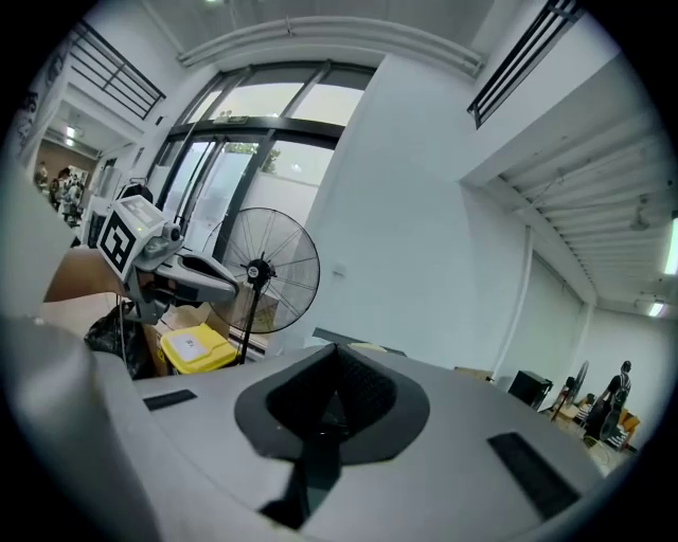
Operator: How far does the surface at <325, 326> lie from the point of view of this shot?
Robot: 1.2 meters
Operator: Is the surface at <449, 178> or is the surface at <300, 152> the farther one from the camera?
Robot: The surface at <300, 152>
Operator: How much distance separates the camera from the surface at <371, 325>?
Robot: 1.2 meters
Operator: From where this photo was taken, how far away is the surface at <286, 140>?
Robot: 1.6 meters
Operator: How far back from the lens is the surface at <372, 241>?
Robot: 1.2 meters
Operator: What's the as-the-crow-flies distance from the surface at <201, 312> to the surface at <371, 325>?
Robot: 1.4 meters
Operator: Estimate how far the surface at <325, 326> lies from the surface at <372, 241> in the physical scene.
Robot: 0.8 meters
